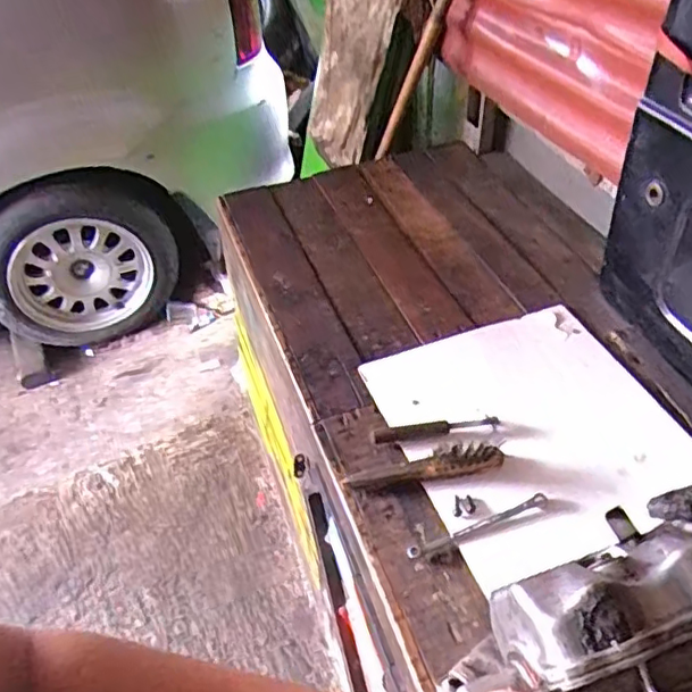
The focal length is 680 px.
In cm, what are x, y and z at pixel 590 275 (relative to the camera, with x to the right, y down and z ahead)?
(39.9, -11.5, 110.4)

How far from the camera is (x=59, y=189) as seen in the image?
5.445 feet

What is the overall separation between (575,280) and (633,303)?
104mm

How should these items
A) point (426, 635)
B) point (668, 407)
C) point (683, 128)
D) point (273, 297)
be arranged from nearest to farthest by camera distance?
point (426, 635)
point (683, 128)
point (668, 407)
point (273, 297)

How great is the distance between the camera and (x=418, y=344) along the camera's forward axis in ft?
3.38

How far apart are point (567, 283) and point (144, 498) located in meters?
1.08

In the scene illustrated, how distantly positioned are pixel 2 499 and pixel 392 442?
110.5cm

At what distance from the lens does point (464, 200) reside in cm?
123.6

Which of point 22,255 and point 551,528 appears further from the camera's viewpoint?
point 22,255

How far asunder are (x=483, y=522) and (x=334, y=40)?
1279 millimetres

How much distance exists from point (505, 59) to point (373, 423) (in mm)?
802

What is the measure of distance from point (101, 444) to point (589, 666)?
63.92 inches

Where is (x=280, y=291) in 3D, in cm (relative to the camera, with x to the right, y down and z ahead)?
(-11.4, -9.4, 116.5)

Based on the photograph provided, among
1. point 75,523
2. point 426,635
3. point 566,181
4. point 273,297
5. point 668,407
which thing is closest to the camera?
point 426,635

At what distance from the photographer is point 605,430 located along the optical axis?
2.992ft

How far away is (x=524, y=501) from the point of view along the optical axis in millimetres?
830

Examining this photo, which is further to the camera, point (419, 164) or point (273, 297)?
point (419, 164)

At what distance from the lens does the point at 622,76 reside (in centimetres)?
108.7

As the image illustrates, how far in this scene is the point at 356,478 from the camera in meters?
0.88

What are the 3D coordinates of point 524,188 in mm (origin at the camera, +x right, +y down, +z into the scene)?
(322, -285, 1215)

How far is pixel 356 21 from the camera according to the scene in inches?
60.03

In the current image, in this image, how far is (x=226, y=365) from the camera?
1.97m

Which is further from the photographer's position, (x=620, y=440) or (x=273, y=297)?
(x=273, y=297)
